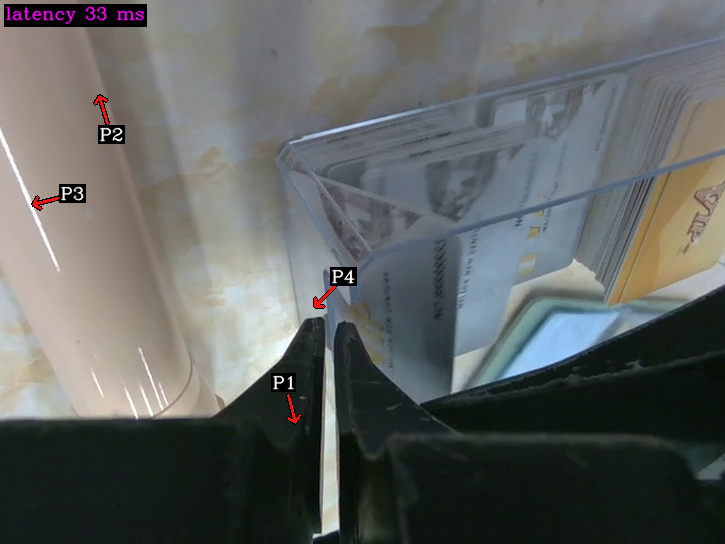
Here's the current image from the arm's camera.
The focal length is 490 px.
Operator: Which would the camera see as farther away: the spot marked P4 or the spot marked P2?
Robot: the spot marked P4
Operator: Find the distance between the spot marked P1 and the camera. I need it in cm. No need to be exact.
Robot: ~7 cm
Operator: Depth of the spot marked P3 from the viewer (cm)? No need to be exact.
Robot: ~9 cm
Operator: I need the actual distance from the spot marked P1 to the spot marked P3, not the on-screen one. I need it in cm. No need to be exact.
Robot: ~7 cm
